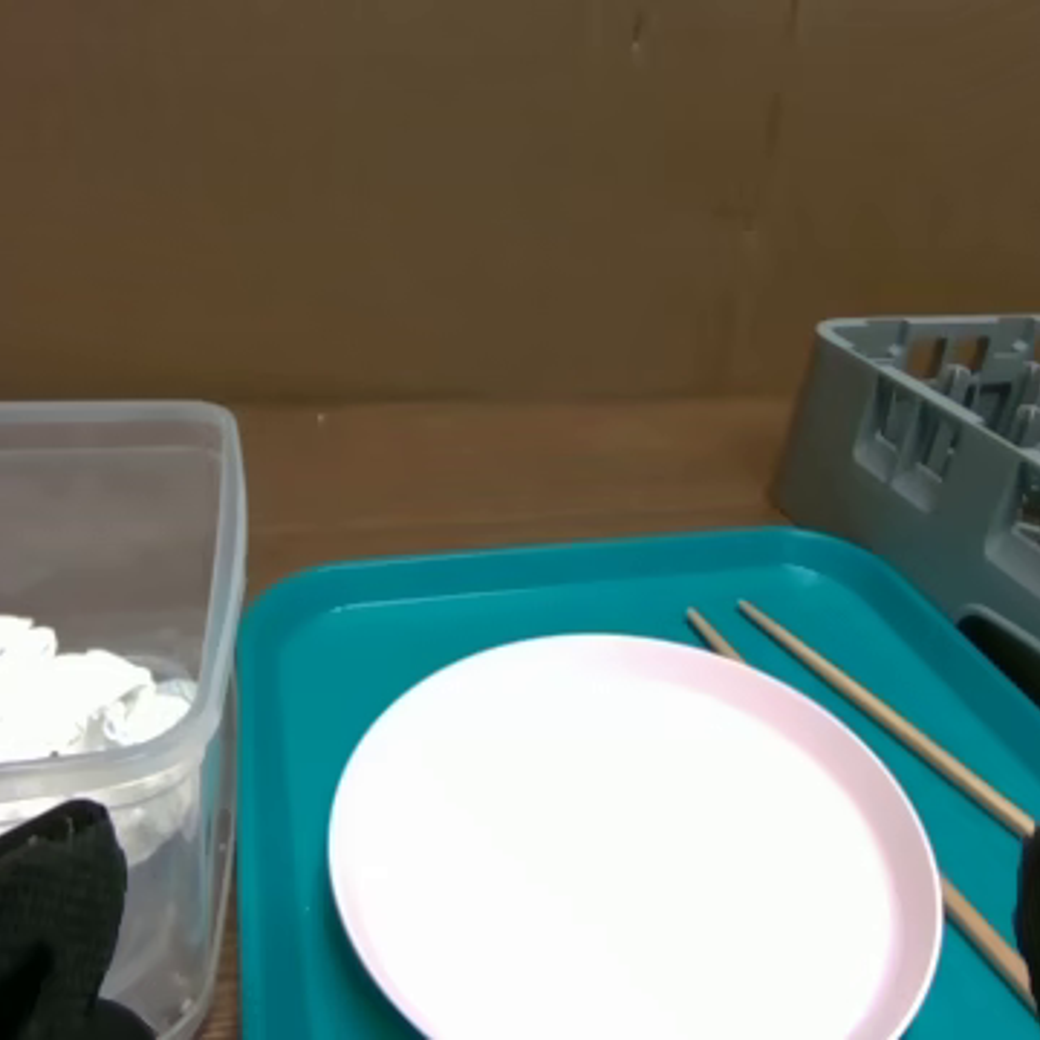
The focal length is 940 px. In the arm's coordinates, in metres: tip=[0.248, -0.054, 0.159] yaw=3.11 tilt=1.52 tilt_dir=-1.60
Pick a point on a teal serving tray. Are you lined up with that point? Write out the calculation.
Teal serving tray: at (371, 622)
Spot straight below the gripper: below the image
Error right in the image ≈ -0.070 m
Error up in the image ≈ 0.262 m
Image right, in the arm's axes = (cos(yaw), sin(yaw)) = (cos(3.11), sin(3.11)) = (-1.000, 0.032)
Image up, in the arm's axes = (-sin(yaw), cos(yaw)) = (-0.032, -1.000)
Move = error right × image right + error up × image up = -0.070 × (-1.000, 0.032) + 0.262 × (-0.032, -1.000) = (0.062, -0.264) m
Goal = tip + move = (0.248, -0.054) + (0.062, -0.264) = (0.310, -0.318) m
Length of the move = √(0.062² + (-0.264)²) = 0.271 m
Lined up (within 0.02 m)? 0.271 ≥ 0.02, so no
